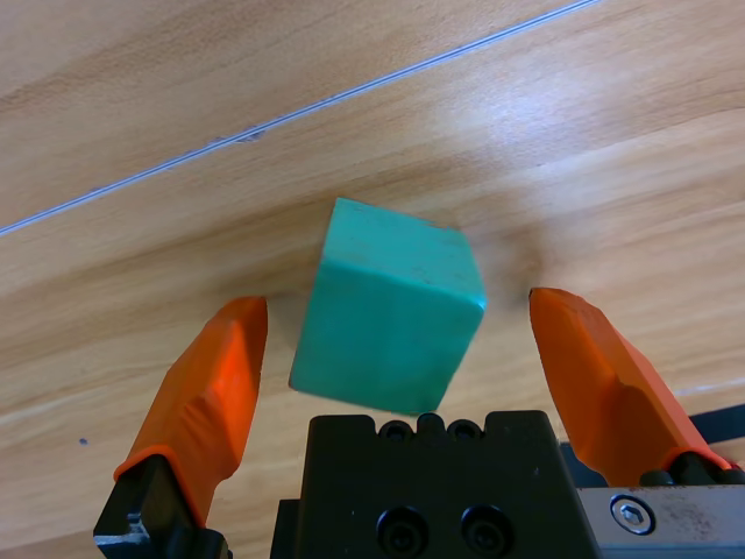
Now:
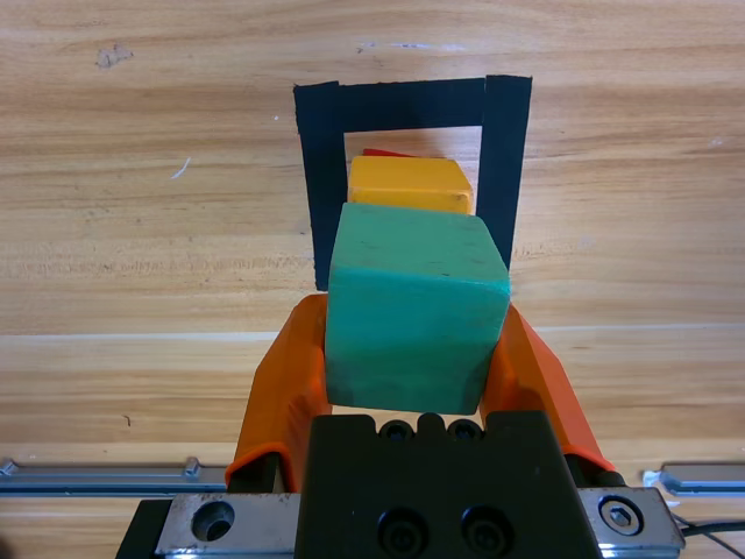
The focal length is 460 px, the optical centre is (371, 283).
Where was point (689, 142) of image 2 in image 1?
out of view
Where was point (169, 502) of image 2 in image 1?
on the gripper
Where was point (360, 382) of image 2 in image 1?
moved
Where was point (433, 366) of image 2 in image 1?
moved
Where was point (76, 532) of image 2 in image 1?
out of view
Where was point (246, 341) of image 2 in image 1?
out of view
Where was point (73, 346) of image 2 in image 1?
out of view
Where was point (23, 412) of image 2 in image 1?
out of view
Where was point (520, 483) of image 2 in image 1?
on the gripper
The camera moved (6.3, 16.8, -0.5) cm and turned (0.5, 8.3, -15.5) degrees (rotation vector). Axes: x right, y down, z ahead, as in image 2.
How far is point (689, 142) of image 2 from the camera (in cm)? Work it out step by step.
In image 1: out of view, so can't triangulate
Depth ≈ 20.5 cm
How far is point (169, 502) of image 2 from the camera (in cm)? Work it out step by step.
In image 1: it moves with the camera, so can't triangulate
Depth ≈ 7.7 cm
